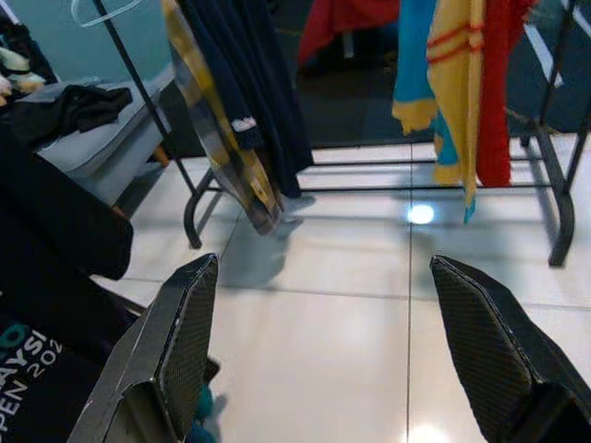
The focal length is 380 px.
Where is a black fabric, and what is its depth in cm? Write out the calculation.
Position in the image: (75, 223)
Edge pixels: (36, 233), (74, 183)
Apparent size = √((74 - 36)² + (233 - 183)²) = 63 px
Real size ≈ 7.1 cm
Distance from the camera = focal length × real size / apparent size = 380 × 7.1 / 63 = 42.8 cm
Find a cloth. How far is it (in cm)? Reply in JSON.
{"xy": [238, 171], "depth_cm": 80.3}
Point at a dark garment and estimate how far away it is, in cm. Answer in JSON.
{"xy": [83, 108], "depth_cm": 112.3}
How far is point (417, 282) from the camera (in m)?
0.861
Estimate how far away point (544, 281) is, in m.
0.797
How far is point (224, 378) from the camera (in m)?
0.812
